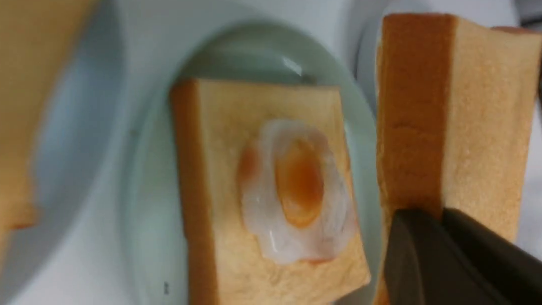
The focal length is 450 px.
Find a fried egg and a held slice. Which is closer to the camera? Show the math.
Fried egg: pixel (298, 185), depth ≈ 21.3 cm
Held slice: pixel (458, 110), depth ≈ 10.9 cm
Comparison: 10.9 < 21.3
Closer to the camera: held slice
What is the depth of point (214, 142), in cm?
18.3
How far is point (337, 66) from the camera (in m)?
0.273
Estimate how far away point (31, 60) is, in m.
0.120
